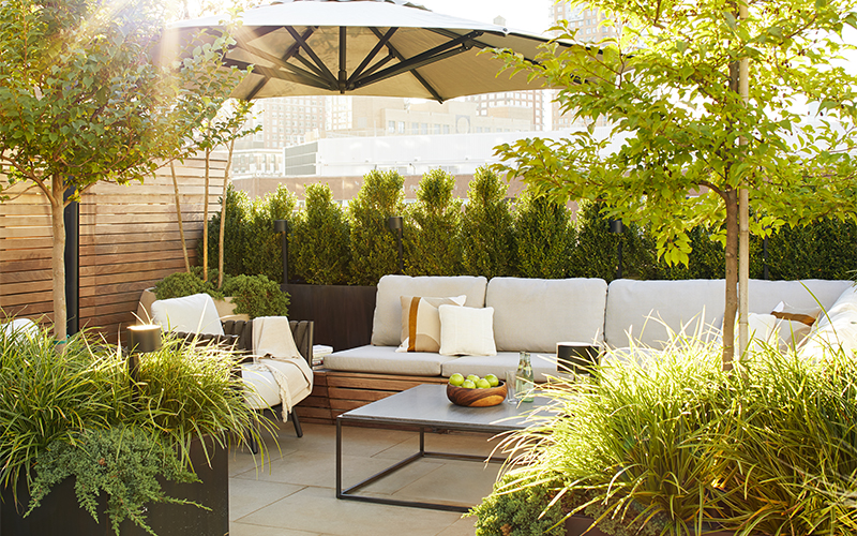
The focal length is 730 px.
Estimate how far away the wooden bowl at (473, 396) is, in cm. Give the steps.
Edge pixels: (446, 393), (507, 392)
True size ≈ 29.5 cm
Apparent size = sqrt((507 - 446)^2 + (393 - 392)^2) = 61 px
Distance = focal length * true size / apparent size = 730 * 29.5 / 61 = 353.0 cm
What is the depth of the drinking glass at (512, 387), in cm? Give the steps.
Edge pixels: (510, 370), (512, 403)
True size ≈ 17.1 cm
Apparent size = sqrt((512 - 510)^2 + (403 - 370)^2) = 33 px
Distance = focal length * true size / apparent size = 730 * 17.1 / 33 = 378.3 cm
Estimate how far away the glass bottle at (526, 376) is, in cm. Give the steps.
Edge pixels: (525, 351), (524, 401)
True size ≈ 25.1 cm
Apparent size = sqrt((525 - 524)^2 + (401 - 351)^2) = 50 px
Distance = focal length * true size / apparent size = 730 * 25.1 / 50 = 366.5 cm
